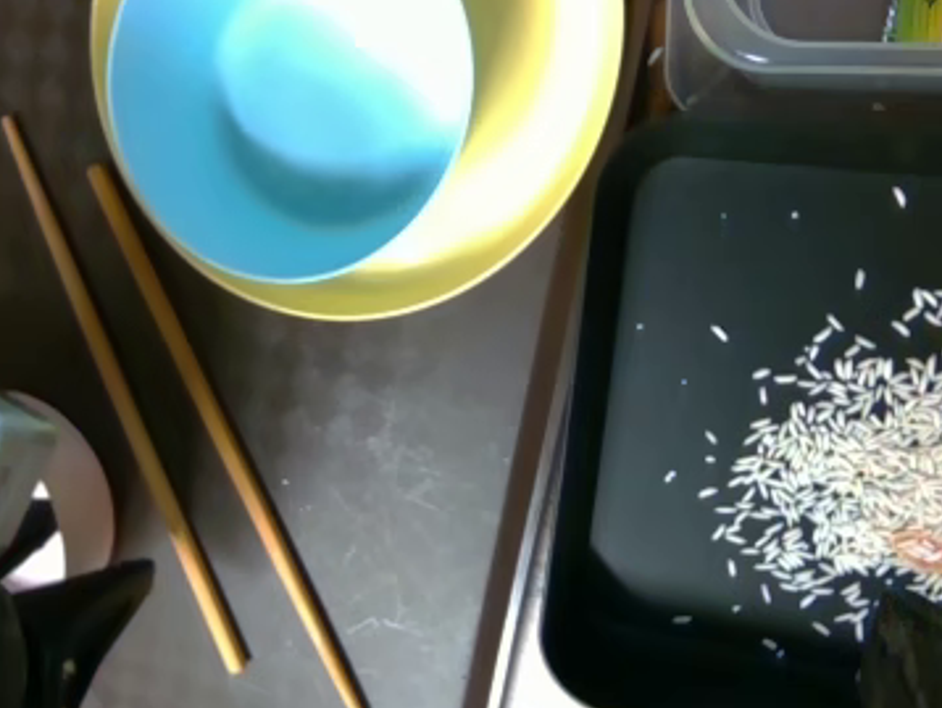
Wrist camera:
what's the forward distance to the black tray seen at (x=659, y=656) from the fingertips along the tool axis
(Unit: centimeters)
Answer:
15 cm
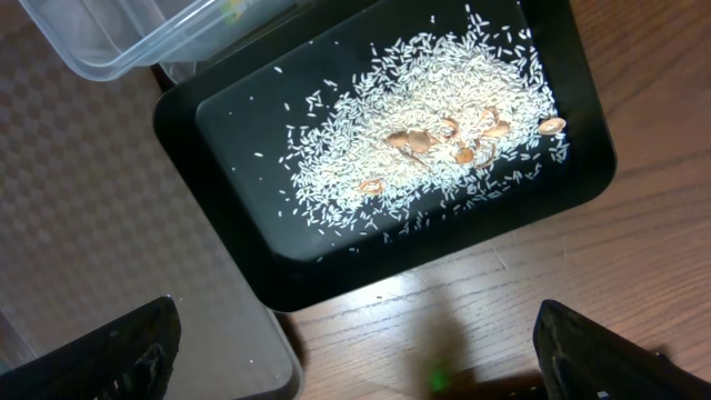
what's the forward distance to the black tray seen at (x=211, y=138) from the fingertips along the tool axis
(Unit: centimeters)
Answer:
21 cm
